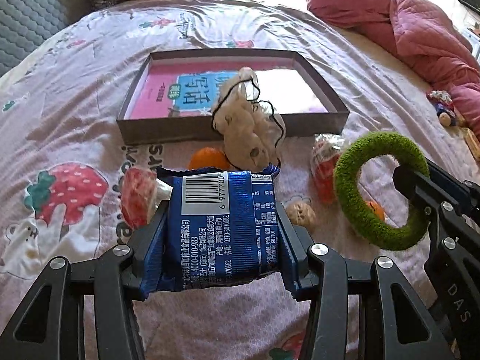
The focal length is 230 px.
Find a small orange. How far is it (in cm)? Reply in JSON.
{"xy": [209, 156], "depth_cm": 20.5}
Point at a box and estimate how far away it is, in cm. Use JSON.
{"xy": [172, 93], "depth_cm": 34.1}
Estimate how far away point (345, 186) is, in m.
0.12
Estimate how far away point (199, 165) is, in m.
0.20
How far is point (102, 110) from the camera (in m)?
0.31
